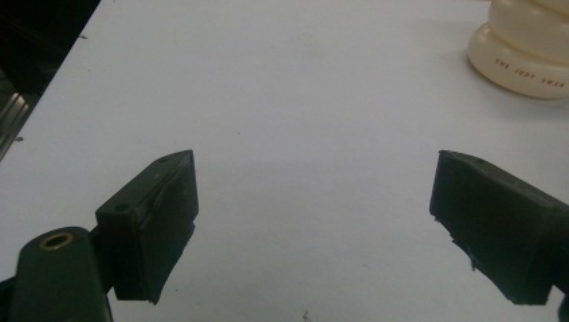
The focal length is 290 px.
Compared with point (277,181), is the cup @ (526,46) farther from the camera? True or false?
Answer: true
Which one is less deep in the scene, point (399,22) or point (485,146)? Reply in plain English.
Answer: When point (399,22) and point (485,146) are compared by distance to the camera, the closer is point (485,146).
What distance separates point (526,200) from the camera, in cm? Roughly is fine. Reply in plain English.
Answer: In camera coordinates, point (526,200) has a depth of 7cm.
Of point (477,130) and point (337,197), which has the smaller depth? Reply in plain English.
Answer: For point (477,130) versus point (337,197), closer to the camera is point (337,197).
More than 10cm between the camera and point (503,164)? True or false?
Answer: true
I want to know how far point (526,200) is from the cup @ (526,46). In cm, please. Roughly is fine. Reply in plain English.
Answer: The segment joining point (526,200) and the cup @ (526,46) has a length of 23cm.
